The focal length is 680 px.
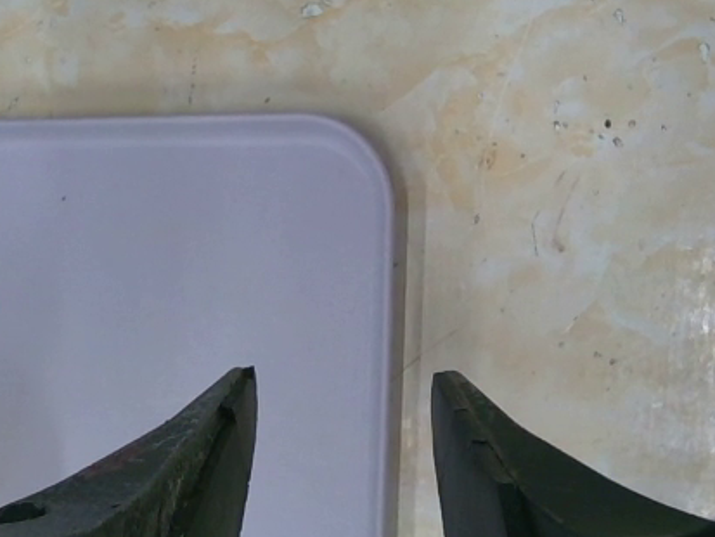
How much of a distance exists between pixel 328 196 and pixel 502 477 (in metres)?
0.178

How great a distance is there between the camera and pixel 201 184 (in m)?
0.268

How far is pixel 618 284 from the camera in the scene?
233 mm

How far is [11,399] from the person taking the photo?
0.294 meters

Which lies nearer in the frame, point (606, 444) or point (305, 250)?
point (606, 444)

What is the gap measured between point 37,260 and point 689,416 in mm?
262

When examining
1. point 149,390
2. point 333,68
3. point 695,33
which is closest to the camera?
point 695,33

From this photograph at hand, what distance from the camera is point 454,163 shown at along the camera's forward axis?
24.6 centimetres

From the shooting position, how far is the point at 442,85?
0.809ft

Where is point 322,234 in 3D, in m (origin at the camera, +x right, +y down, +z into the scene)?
(-0.013, -0.013, 0.256)

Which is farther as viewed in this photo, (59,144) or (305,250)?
(59,144)

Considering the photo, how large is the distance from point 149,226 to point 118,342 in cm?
5.0

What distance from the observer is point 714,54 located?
22.4 centimetres

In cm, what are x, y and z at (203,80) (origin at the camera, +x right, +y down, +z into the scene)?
(-6.1, -7.4, 27.0)

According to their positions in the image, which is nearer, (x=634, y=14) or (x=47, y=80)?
(x=634, y=14)

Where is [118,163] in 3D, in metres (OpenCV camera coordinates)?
(-0.097, -0.042, 0.277)

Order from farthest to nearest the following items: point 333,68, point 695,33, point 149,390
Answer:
1. point 149,390
2. point 333,68
3. point 695,33

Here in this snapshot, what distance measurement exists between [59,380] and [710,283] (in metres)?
0.257

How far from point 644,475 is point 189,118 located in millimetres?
211

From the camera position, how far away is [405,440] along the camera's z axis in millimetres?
253

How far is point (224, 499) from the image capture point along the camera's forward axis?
11.1 centimetres

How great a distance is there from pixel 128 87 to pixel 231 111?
0.153 feet

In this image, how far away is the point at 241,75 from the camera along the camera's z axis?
266 millimetres
